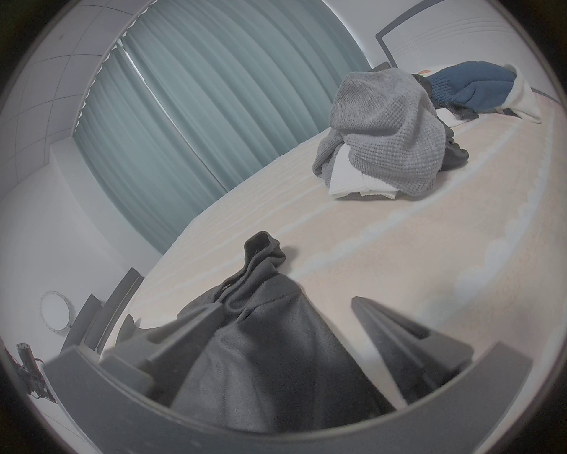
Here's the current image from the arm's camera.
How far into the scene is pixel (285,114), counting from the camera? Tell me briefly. Around 1.047 m.
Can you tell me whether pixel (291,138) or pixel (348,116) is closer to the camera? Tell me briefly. Pixel (348,116).
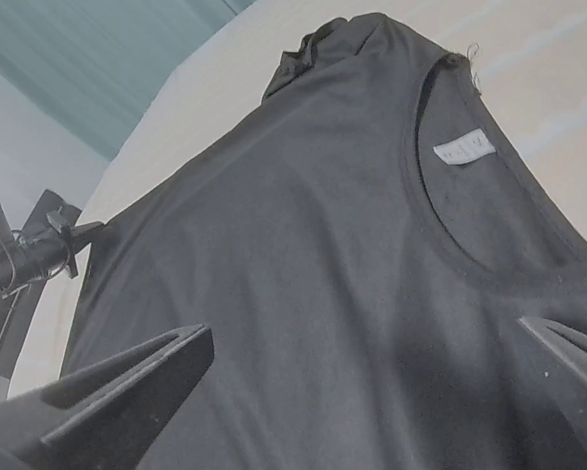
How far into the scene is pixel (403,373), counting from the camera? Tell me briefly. Around 0.144 m.
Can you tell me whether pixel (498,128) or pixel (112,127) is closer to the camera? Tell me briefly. Pixel (498,128).
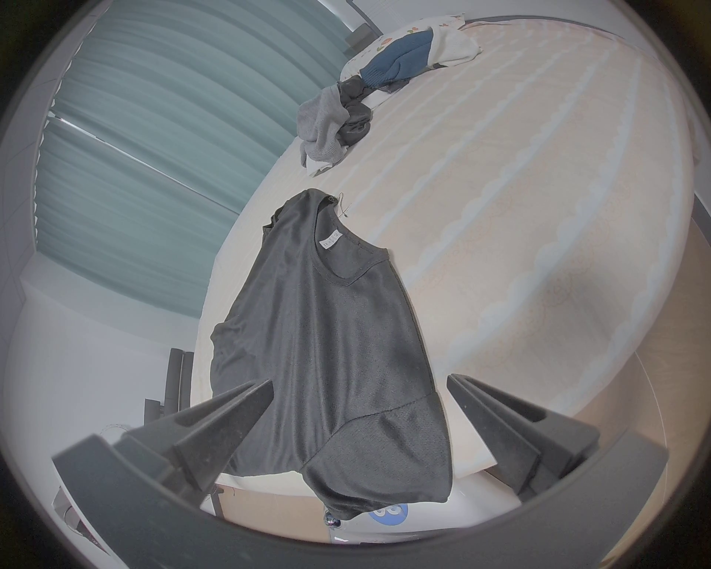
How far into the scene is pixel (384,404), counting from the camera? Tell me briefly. Around 0.136 m.
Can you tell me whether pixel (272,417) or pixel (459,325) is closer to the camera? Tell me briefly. Pixel (459,325).
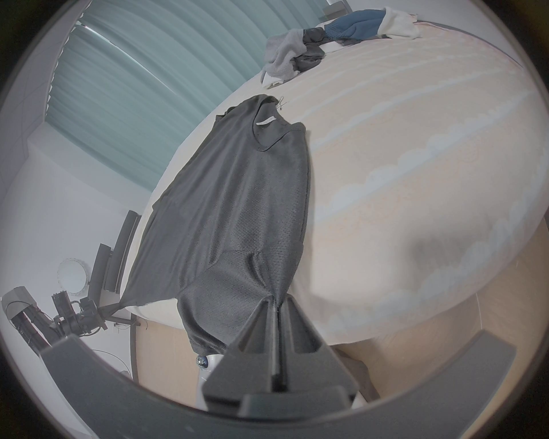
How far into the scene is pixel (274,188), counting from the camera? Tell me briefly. Around 0.135 m.
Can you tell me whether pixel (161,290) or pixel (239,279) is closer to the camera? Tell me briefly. Pixel (239,279).
